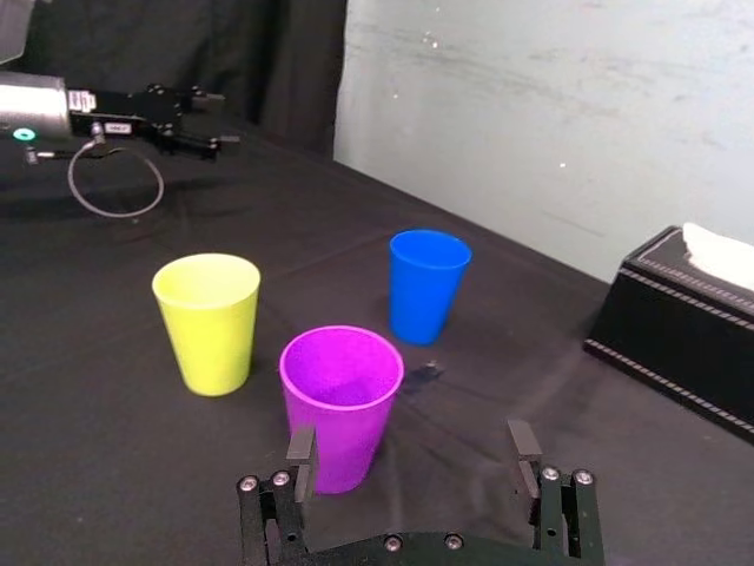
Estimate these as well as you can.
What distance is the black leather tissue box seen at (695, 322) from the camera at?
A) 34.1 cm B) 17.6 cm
A)
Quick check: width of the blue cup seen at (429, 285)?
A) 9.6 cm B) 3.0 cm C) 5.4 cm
C)
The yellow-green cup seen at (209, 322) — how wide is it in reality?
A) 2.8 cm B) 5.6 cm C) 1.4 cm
B)
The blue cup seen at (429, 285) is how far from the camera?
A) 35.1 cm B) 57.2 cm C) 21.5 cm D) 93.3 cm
A)
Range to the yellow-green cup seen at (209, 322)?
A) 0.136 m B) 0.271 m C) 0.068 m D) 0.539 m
B)
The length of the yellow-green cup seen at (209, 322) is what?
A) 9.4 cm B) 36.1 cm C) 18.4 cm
A)
